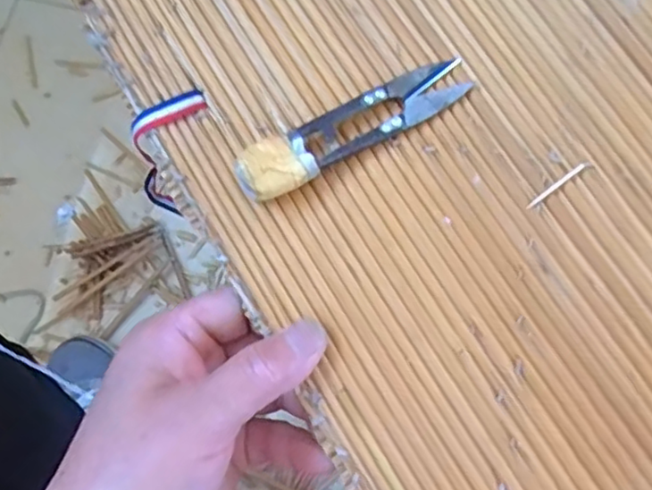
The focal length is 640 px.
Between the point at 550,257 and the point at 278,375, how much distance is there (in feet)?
0.374

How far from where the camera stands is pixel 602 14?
0.276m

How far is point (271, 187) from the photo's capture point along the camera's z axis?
0.801 feet

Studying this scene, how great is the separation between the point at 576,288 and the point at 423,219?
64 mm

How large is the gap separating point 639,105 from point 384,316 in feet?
0.451

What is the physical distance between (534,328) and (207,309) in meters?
0.124

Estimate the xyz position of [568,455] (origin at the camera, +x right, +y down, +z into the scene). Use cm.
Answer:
(8.7, 7.6, 23.1)

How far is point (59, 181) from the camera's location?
2.394 feet

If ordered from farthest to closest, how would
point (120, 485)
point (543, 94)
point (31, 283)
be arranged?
point (31, 283), point (543, 94), point (120, 485)

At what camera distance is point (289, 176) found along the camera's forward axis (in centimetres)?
24.5

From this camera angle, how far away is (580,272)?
24.7 cm

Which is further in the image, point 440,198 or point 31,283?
point 31,283

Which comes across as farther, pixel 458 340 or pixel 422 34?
pixel 422 34

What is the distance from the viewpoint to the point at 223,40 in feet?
0.899

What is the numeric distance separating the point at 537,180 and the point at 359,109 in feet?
0.252

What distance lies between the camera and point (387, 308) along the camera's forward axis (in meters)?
0.245

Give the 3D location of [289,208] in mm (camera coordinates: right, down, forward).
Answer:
(-14, -14, 256)

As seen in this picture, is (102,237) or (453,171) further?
(102,237)

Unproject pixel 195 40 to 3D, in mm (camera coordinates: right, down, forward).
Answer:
(-56, -87, 273)

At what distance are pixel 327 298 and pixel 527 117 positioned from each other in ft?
0.366

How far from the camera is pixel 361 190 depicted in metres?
0.256

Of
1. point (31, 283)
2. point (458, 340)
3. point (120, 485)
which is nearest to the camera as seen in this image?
point (120, 485)

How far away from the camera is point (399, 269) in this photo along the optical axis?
249 mm
